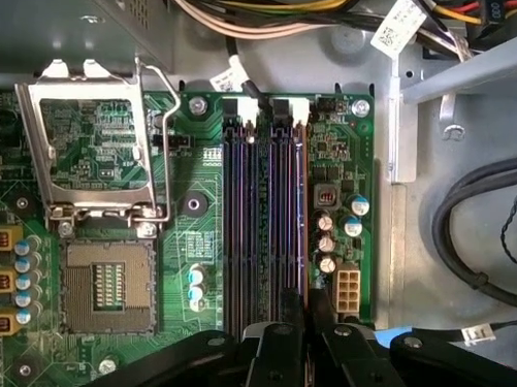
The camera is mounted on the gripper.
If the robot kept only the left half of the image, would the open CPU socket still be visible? Yes.
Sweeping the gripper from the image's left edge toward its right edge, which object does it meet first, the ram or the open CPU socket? The open CPU socket.
